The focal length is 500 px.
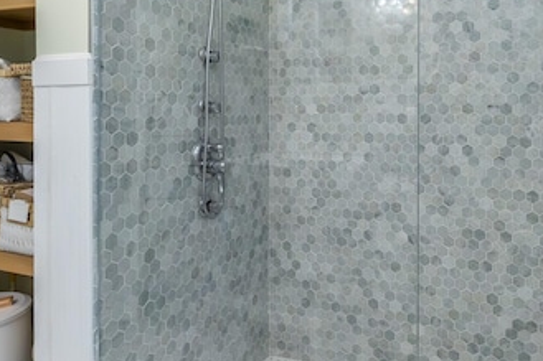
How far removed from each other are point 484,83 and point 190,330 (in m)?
1.50

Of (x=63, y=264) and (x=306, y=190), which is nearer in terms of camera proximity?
(x=63, y=264)

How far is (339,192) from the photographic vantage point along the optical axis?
209 centimetres

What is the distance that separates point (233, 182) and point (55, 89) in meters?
0.71

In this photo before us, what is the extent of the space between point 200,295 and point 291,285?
19.5 inches

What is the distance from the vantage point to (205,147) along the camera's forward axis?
6.10 feet

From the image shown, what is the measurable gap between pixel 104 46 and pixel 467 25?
4.54 feet

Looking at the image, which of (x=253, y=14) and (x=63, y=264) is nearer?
(x=63, y=264)

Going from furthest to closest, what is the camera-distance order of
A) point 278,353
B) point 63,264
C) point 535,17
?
point 278,353
point 535,17
point 63,264

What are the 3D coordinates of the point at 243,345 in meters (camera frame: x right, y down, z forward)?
(-0.11, 0.70, 2.12)

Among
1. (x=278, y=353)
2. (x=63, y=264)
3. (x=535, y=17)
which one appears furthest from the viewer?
(x=278, y=353)

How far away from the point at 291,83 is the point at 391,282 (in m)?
0.95

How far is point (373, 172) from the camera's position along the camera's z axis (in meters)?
2.02

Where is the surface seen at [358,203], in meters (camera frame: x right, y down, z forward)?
(0.37, 0.10, 2.07)

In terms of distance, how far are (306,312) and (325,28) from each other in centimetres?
122

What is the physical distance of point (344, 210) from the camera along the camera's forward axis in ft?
6.86

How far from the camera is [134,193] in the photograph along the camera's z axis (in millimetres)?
1610

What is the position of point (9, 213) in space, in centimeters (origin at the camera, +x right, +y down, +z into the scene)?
(-90, 12, 187)

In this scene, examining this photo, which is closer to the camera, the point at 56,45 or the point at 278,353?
the point at 56,45

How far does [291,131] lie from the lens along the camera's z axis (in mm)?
2100

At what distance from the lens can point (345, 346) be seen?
2186mm

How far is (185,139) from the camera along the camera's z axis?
5.86ft

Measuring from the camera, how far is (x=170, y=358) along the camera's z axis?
69.3 inches
